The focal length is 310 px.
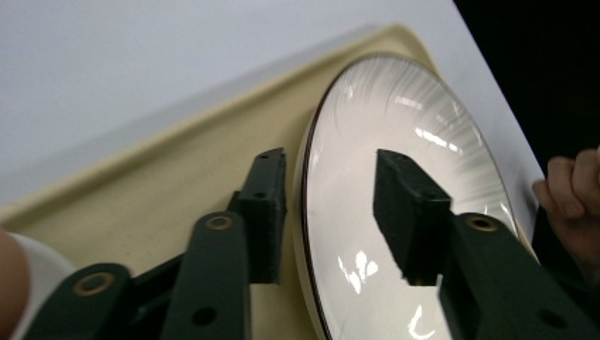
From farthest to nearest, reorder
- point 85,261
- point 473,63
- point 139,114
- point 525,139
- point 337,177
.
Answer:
1. point 525,139
2. point 473,63
3. point 337,177
4. point 139,114
5. point 85,261

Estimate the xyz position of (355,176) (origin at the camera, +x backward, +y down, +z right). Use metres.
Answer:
(-0.165, 0.003, 0.030)

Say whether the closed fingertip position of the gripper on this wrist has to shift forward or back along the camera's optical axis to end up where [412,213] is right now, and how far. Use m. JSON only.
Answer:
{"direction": "back", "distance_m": 0.036}

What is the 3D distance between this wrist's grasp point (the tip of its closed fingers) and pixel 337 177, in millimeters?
45

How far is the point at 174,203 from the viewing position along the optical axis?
0.11 m

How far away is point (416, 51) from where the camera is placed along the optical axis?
0.777ft

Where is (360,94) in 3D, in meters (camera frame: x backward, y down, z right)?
(-0.165, -0.041, 0.032)

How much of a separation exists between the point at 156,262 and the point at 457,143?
7.36 inches

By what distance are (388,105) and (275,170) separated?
0.12 m

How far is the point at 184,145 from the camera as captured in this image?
11.1 cm

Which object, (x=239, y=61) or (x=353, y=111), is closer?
(x=239, y=61)

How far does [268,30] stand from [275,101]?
43mm

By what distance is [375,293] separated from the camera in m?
0.15

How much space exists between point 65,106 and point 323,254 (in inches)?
4.38

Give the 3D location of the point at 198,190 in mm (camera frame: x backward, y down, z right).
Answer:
(-113, 7, -37)

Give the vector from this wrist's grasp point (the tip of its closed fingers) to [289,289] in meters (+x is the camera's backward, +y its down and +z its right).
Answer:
(-0.013, 0.047, -0.014)

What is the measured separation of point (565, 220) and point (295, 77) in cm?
31.5

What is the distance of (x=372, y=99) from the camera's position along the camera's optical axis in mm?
171

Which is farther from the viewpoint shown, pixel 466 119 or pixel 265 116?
pixel 466 119

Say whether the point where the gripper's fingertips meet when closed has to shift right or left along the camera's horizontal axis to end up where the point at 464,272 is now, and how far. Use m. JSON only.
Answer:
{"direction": "right", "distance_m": 0.025}

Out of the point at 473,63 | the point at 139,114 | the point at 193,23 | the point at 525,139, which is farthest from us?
the point at 525,139

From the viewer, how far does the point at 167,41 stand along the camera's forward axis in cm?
12.2

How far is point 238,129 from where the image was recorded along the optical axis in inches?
5.08

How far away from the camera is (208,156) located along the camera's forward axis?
0.12 m

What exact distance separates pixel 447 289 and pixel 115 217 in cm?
9.5

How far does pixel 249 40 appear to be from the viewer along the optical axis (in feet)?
0.49

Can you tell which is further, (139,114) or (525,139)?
(525,139)
